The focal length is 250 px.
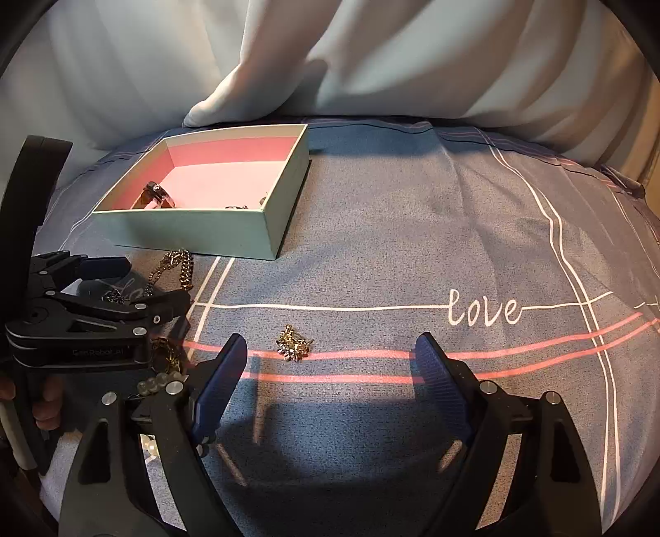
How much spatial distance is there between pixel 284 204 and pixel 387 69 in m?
0.218

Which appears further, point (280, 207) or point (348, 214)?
point (348, 214)

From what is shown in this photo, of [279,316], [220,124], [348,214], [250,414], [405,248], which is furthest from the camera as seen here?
[220,124]

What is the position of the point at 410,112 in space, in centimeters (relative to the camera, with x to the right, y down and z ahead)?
(12.1, -23.0, 31.4)

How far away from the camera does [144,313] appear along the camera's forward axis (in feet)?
0.349

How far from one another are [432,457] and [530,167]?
391 mm

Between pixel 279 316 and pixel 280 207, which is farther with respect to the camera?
pixel 280 207

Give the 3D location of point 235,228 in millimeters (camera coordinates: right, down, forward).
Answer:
(-65, -27, 166)

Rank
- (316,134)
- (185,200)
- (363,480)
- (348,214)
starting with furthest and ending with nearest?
(316,134) → (185,200) → (348,214) → (363,480)

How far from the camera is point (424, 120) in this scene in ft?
1.095

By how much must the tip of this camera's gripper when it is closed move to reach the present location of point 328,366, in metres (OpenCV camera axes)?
(-0.002, 0.017, 0.001)

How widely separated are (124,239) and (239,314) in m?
0.163

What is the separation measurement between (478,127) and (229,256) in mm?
440

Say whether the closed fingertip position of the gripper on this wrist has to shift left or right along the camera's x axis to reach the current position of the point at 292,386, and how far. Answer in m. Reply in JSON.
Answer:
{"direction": "left", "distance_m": 0.021}

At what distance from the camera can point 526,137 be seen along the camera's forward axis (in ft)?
1.063

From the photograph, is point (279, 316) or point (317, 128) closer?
point (279, 316)

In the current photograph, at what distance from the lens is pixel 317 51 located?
8.40 inches

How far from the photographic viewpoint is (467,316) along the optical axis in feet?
0.472

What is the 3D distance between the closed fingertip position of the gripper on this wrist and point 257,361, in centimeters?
4.6

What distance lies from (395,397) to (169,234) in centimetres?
20.2

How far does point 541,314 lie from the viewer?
138mm

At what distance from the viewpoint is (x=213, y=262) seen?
19.0cm

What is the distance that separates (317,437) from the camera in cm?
10.5

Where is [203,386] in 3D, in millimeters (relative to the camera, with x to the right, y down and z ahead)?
(-42, 40, 71)

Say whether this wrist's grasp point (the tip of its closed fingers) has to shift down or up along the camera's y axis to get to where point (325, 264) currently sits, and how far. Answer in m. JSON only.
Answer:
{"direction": "up", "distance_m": 0.039}

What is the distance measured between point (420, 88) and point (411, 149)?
0.093m

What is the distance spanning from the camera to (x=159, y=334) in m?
0.147
